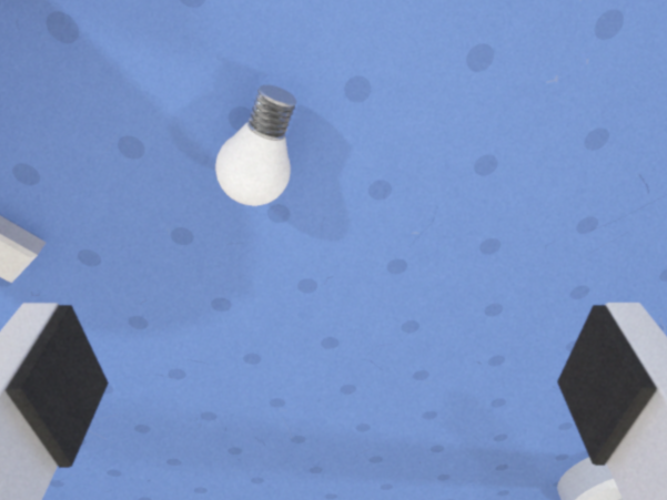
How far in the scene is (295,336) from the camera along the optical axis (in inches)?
8.86

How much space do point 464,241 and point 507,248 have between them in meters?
0.02

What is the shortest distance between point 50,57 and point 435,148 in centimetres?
12.3

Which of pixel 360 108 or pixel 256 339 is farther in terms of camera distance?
pixel 256 339

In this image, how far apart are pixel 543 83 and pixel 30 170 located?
6.79 inches

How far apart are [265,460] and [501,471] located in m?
0.16

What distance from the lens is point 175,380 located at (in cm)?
24.1

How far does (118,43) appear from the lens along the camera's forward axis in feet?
0.46

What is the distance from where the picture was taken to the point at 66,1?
0.439ft

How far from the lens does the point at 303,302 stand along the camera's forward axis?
0.21 m

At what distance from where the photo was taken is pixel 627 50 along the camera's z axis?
149mm

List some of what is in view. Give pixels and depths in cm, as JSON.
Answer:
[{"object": "bulb", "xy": [259, 151], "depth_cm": 14.3}, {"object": "block", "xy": [8, 246], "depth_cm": 17.2}]

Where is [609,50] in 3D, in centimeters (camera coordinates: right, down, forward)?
(8.6, -6.2, 14.8)

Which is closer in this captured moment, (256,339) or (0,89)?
(0,89)

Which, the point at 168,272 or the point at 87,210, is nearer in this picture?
the point at 87,210

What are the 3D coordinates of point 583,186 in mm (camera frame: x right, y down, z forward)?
(94, -24, 180)

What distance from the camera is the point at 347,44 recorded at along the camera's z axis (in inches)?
5.67

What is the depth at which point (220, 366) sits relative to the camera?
0.24 metres
